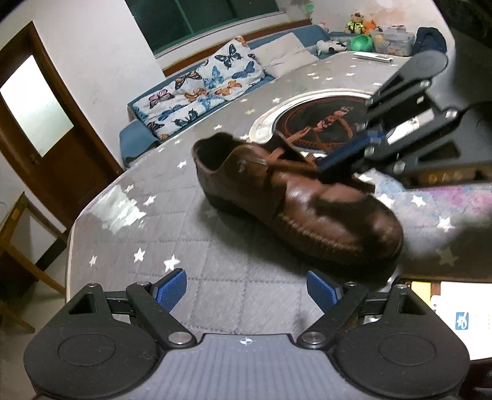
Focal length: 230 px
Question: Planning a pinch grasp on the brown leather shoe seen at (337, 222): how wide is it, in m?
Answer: 0.072 m

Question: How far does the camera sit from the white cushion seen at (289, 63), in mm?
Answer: 1750 mm

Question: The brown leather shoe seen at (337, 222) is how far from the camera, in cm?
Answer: 17.2 cm

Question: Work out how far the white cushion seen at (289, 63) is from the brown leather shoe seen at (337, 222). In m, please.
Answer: 2.151 m

